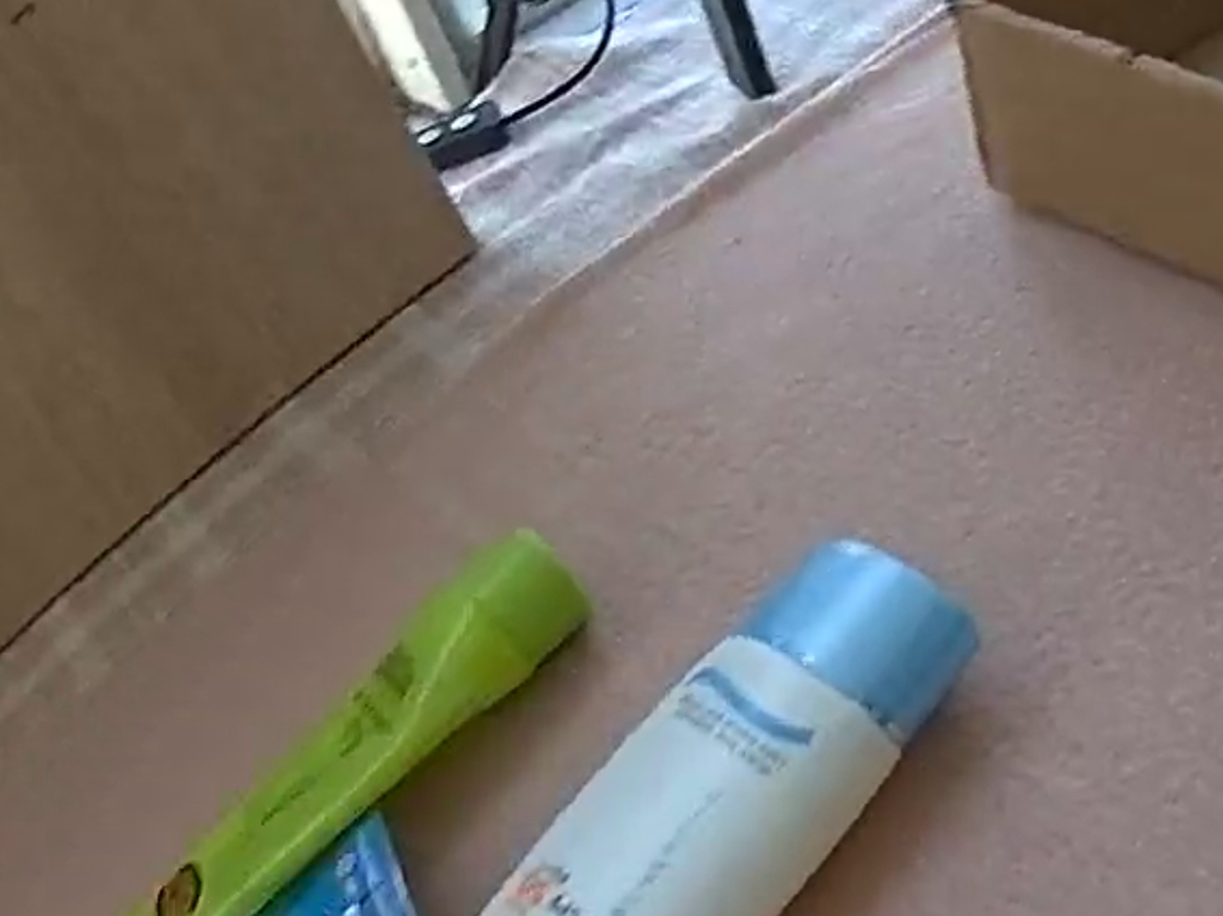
If you extend the line from the blue cap located at 861,618 through the green tube beyond the green tube, does it keep heading left or right horizontally?
left
To bring the green tube toward the blue cap located at 861,618, should the gripper drag it rightward in the image?
yes
